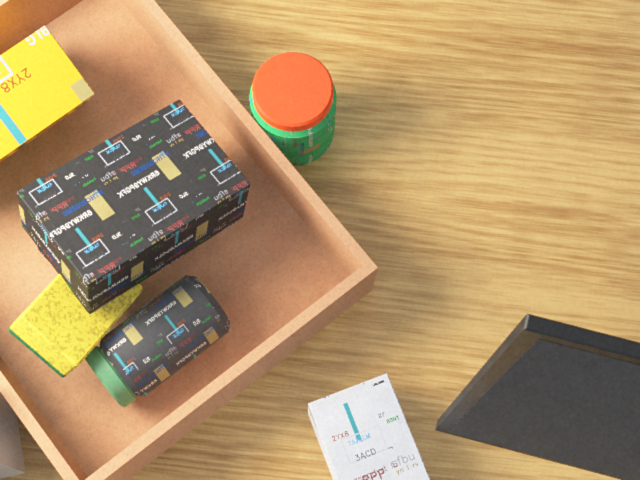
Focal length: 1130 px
est. distance the box at x=133, y=205 to the spot at pixel x=482, y=63 (centimeters): 37.4
estimated depth of the box at x=133, y=205 (centimeters): 89.5
est. distance the sponge at x=66, y=325 to the jar at x=158, y=340 (centimeters): 7.5
the jar at x=158, y=340 observed depth (centimeters): 92.2
